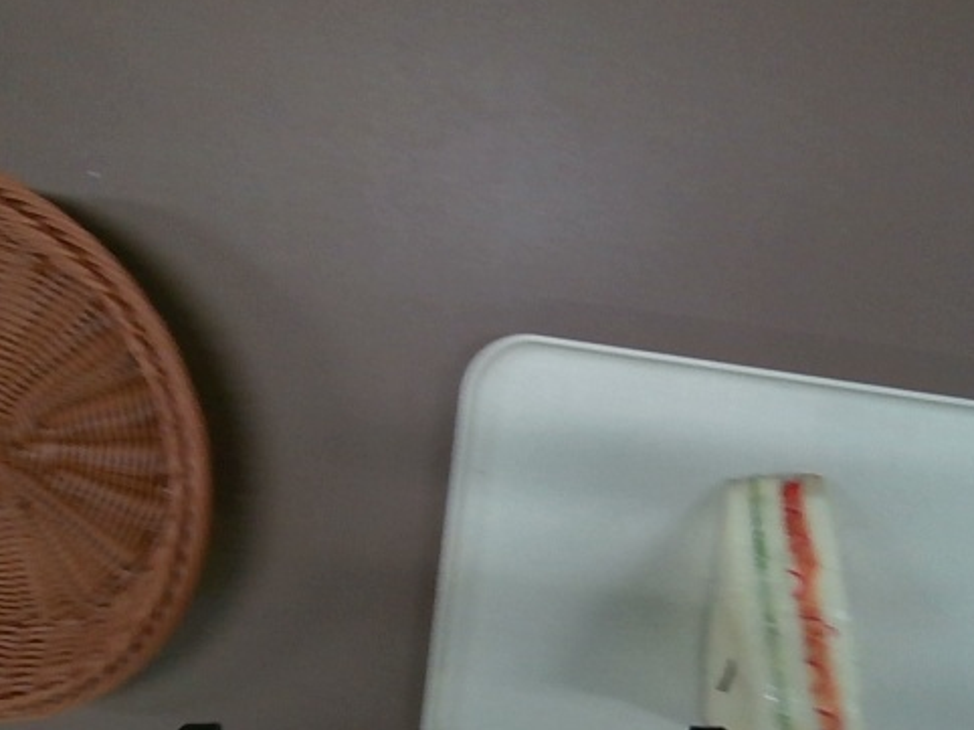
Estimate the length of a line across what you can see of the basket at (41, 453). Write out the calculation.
True size ≈ 26.7 cm
Edges: (39, 197), (39, 714)
Apparent size = 714 - 197 = 517 px
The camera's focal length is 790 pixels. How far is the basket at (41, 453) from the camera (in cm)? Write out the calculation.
Distance from the camera = focal length · true size / apparent size = 790 · 26.7 / 517 = 40.8 cm
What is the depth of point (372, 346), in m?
0.414
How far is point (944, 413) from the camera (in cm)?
39.7
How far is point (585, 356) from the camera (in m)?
0.405
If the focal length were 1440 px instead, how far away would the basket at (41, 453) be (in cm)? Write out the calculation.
Distance from the camera = focal length · true size / apparent size = 1440 · 26.7 / 517 = 74.4 cm
